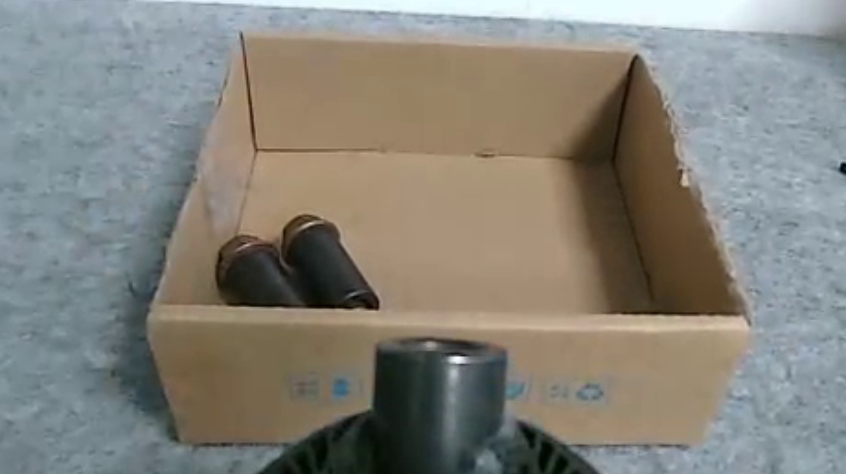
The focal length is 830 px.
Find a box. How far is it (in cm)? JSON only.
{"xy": [506, 190], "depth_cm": 32.8}
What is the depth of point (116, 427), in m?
0.234
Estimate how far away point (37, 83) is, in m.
0.358
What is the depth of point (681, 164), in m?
0.270
